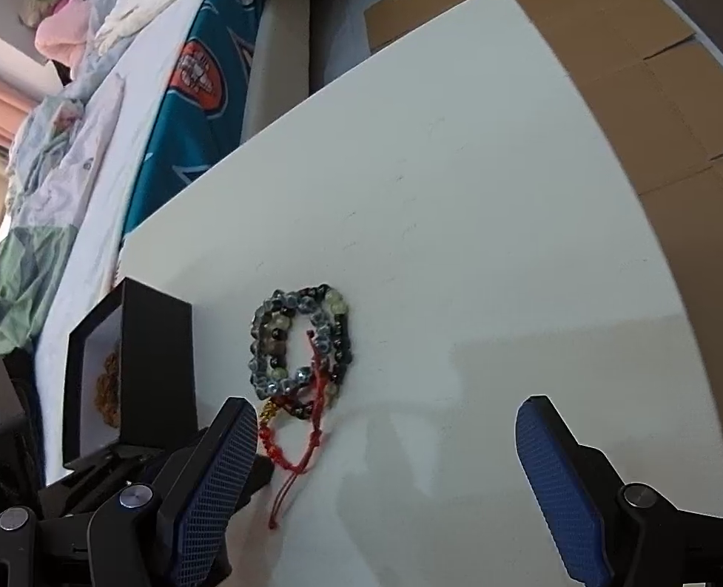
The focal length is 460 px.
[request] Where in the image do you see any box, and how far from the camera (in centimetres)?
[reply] <133, 371>, 25.7 centimeters
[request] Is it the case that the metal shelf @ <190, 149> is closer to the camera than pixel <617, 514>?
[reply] not visible
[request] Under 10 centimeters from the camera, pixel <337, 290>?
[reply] no
